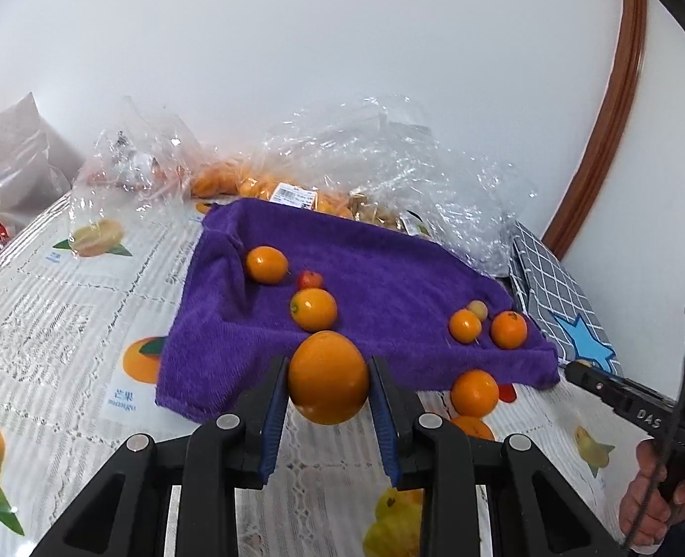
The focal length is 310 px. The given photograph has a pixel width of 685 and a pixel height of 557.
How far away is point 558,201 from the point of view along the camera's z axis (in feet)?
1.99

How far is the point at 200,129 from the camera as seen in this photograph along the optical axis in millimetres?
401

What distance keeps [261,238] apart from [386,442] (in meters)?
0.26

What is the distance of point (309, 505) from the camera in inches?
4.72

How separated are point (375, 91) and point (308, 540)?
533 millimetres

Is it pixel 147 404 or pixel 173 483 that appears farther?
pixel 147 404

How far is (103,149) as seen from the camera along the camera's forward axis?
0.25 meters

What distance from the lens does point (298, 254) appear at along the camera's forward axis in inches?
12.39

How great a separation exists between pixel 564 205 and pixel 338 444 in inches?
30.01

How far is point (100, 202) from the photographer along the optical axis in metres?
0.23

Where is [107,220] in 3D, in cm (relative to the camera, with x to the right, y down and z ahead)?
(-23.3, -6.0, 23.3)

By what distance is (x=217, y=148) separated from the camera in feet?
1.35

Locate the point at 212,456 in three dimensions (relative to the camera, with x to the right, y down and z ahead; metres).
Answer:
(-0.031, 0.043, 0.060)

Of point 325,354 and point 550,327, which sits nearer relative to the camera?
point 325,354

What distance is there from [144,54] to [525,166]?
0.74 metres

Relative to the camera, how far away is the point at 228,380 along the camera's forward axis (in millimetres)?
144

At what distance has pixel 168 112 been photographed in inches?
14.68

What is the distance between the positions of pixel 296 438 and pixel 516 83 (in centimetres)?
65.1

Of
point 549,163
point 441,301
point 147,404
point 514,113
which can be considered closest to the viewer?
point 147,404

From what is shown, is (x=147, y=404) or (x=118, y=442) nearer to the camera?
(x=118, y=442)

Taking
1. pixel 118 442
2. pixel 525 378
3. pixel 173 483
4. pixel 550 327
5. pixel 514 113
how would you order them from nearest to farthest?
pixel 173 483, pixel 118 442, pixel 525 378, pixel 550 327, pixel 514 113

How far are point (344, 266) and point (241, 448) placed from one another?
26.9 cm

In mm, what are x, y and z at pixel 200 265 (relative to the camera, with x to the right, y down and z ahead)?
(-98, -10, 195)
